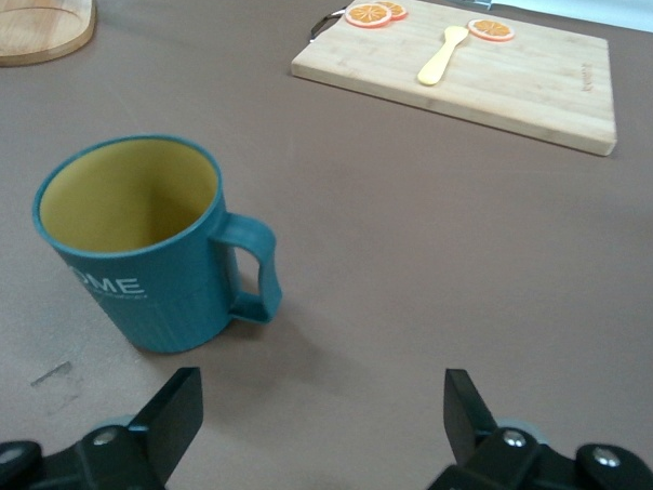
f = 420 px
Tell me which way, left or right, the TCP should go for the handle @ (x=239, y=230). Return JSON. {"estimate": "left"}
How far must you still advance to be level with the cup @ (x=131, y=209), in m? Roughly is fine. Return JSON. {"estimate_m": 0.08}
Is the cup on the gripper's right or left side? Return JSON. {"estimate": "left"}
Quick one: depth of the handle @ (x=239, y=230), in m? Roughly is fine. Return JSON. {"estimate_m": 0.20}
